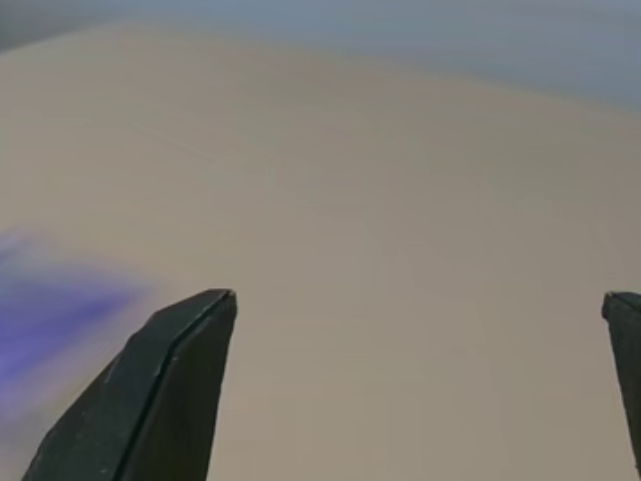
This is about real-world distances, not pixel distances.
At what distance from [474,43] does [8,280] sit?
106.8cm

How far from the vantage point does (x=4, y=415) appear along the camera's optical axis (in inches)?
13.25

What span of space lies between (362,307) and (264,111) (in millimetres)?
389

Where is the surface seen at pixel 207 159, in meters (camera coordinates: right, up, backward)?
(-0.108, 0.078, -0.682)

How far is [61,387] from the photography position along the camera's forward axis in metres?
0.340

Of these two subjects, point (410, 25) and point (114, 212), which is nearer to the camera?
point (114, 212)

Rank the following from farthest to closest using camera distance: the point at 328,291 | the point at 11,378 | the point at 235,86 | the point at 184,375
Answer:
the point at 235,86, the point at 328,291, the point at 11,378, the point at 184,375

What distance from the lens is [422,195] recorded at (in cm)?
64.6

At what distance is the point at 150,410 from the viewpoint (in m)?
0.089

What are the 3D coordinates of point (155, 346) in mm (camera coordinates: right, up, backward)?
(-23, -15, -100)

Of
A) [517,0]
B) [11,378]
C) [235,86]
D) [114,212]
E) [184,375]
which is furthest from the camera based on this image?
[517,0]

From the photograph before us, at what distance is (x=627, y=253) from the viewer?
0.576 m

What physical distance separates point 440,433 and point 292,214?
26.3 centimetres

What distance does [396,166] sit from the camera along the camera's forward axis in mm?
700

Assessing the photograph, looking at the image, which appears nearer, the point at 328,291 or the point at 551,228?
the point at 328,291

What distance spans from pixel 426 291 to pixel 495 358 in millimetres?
81

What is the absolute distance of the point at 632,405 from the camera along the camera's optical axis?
0.354ft

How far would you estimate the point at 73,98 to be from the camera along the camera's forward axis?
0.806 m

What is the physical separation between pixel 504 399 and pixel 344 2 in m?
1.062

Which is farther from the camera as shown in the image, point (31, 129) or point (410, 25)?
point (410, 25)

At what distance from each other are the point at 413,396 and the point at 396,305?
9.3cm

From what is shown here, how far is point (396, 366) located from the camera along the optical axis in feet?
1.427

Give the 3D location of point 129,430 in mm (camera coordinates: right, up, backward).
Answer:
(-23, -23, -84)
